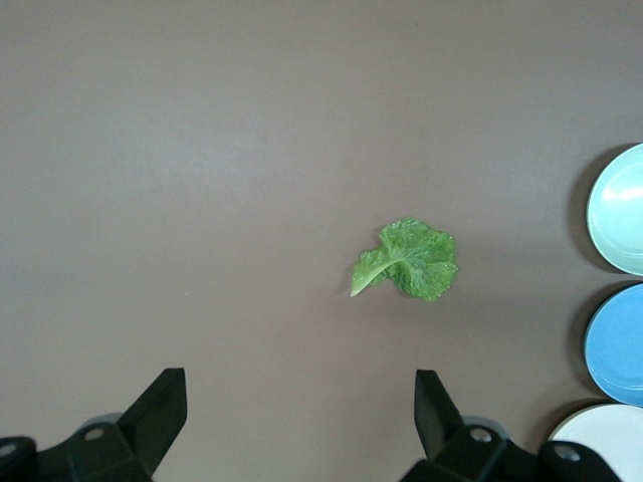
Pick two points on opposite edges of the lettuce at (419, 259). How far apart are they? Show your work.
Physical size ≈ 14.6 cm
Edge pixels: (359, 256), (455, 262)
Size in pixels = sqrt((455 - 359)^2 + (262 - 256)^2) = 96 px
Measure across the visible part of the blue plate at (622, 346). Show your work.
Physical size ≈ 16.7 cm
Edge pixels: (613, 296), (613, 399)
Size in pixels = 399 - 296 = 103 px
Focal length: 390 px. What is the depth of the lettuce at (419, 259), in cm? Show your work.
Depth = focal length * physical size / size in pixels = 390 * 14.6 / 96 = 59.3 cm
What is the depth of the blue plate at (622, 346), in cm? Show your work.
Depth = focal length * physical size / size in pixels = 390 * 16.7 / 103 = 63.2 cm
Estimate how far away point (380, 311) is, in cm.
61.8
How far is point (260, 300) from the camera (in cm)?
61.9
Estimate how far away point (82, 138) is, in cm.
59.4
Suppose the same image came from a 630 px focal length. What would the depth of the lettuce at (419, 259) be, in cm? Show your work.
Depth = focal length * physical size / size in pixels = 630 * 14.6 / 96 = 95.8 cm
